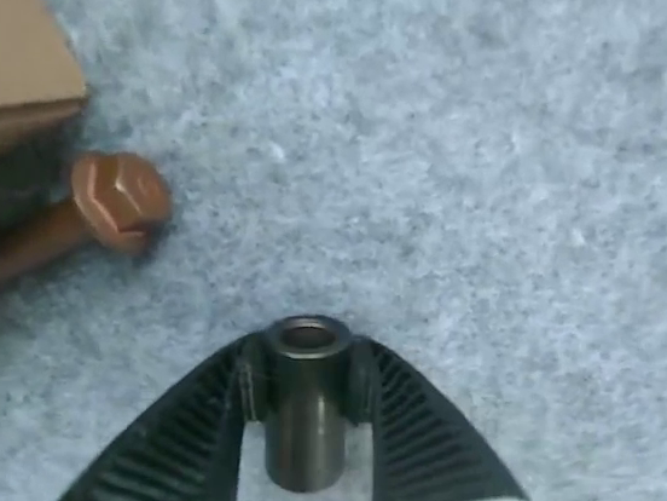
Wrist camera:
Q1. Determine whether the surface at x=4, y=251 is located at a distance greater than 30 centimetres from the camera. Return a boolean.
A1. False

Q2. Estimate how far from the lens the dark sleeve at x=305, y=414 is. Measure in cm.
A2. Looks like 11.0 centimetres.

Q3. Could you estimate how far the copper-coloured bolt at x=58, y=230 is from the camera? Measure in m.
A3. Roughly 0.111 metres from the viewpoint.

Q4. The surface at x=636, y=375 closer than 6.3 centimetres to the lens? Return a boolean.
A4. False

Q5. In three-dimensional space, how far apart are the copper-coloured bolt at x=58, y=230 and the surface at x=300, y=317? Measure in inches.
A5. approx 2.0 inches

